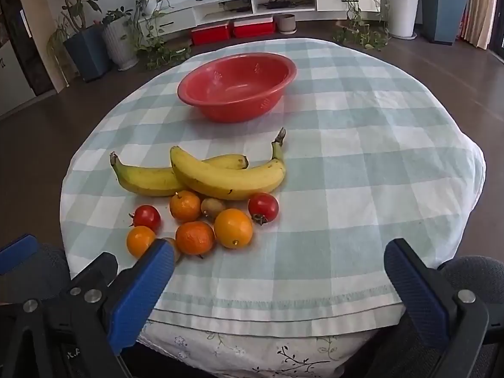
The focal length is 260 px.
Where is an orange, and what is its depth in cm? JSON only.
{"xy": [233, 228], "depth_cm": 24.0}
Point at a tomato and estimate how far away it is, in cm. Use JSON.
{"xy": [262, 206], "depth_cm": 26.2}
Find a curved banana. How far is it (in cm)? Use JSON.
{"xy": [203, 177], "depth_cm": 26.3}
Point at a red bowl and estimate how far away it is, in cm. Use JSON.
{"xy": [233, 89], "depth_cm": 47.6}
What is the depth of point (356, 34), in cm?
176.3
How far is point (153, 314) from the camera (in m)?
0.20
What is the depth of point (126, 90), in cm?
173.9
